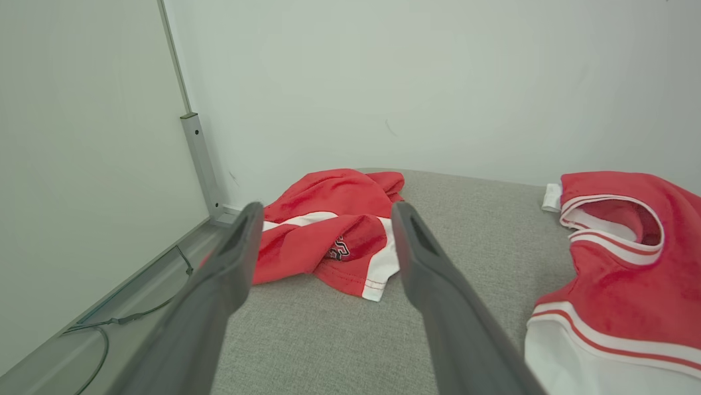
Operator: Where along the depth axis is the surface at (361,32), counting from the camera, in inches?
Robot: 23.1 inches
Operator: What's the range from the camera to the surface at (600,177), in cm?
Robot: 35.5 centimeters
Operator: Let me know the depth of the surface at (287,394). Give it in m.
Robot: 0.213 meters
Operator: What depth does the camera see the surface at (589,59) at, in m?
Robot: 0.497 meters
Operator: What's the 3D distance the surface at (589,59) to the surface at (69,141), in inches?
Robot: 33.8 inches
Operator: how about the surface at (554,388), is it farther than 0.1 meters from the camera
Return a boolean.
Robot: true
